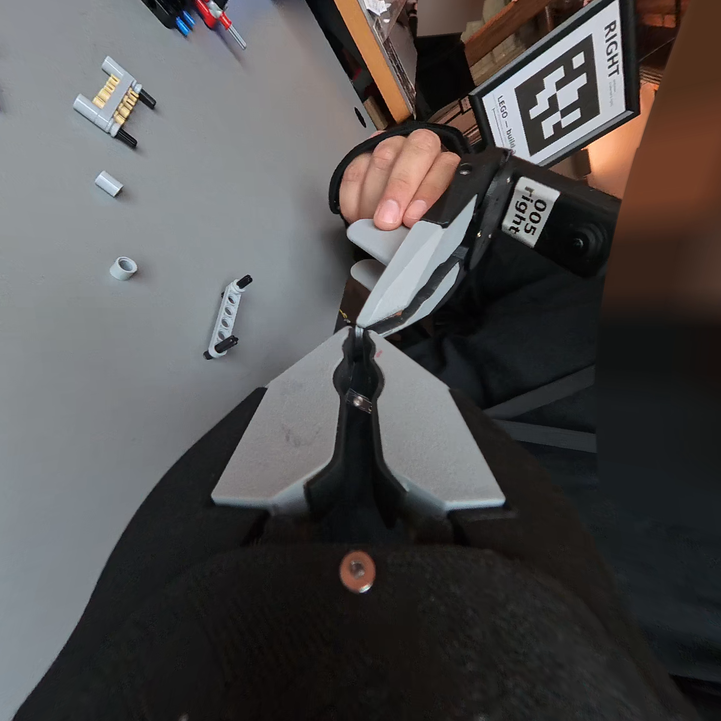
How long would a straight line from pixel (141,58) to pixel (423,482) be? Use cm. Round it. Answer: About 28 centimeters
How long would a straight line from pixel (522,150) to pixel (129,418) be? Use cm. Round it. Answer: About 96 centimeters
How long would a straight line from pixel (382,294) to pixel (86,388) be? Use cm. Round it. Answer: About 13 centimeters
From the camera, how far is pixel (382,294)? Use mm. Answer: About 148 millimeters
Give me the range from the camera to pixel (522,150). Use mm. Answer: About 742 millimeters
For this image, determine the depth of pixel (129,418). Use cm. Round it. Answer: About 12 centimeters
